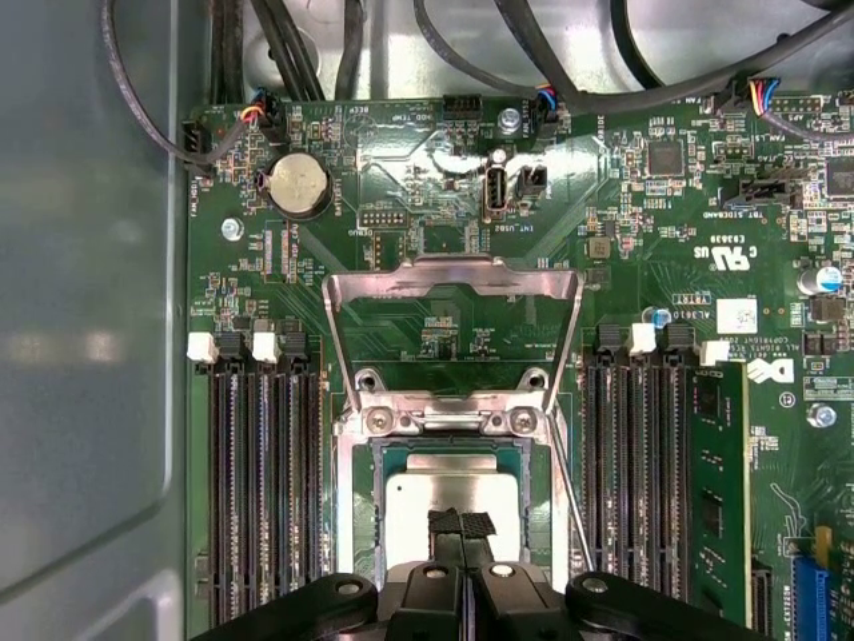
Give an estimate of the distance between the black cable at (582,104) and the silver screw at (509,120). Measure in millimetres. 25 mm
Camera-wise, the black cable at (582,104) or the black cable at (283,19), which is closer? the black cable at (582,104)
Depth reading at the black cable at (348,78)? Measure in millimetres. 194 mm
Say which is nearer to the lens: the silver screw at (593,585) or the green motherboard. the silver screw
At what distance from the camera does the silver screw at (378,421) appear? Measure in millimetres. 171 mm
